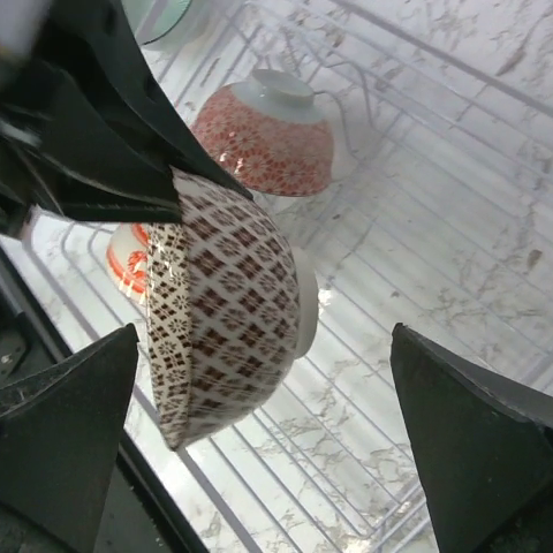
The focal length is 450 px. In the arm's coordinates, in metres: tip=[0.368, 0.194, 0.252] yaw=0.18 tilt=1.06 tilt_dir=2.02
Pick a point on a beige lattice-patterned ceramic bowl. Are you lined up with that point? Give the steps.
Beige lattice-patterned ceramic bowl: pixel (226, 290)
Spot straight below the gripper: (273, 340)
Gap right in the picture ≈ -0.007 m
Gap up in the picture ≈ 0.017 m
Picture right, in the arm's axes = (cos(yaw), sin(yaw)) = (cos(0.18), sin(0.18)) = (0.984, 0.179)
Picture up, in the arm's axes = (-sin(yaw), cos(yaw)) = (-0.179, 0.984)
Move = gap right · picture right + gap up · picture up = -0.007 · (0.984, 0.179) + 0.017 · (-0.179, 0.984) = (-0.010, 0.015) m
Goal = tip + move = (0.368, 0.194) + (-0.010, 0.015) = (0.358, 0.209) m
Distance to move = √((-0.010)² + 0.015²) = 0.018 m
Lined up (within 0.02 m)? 0.018 < 0.02, so yes
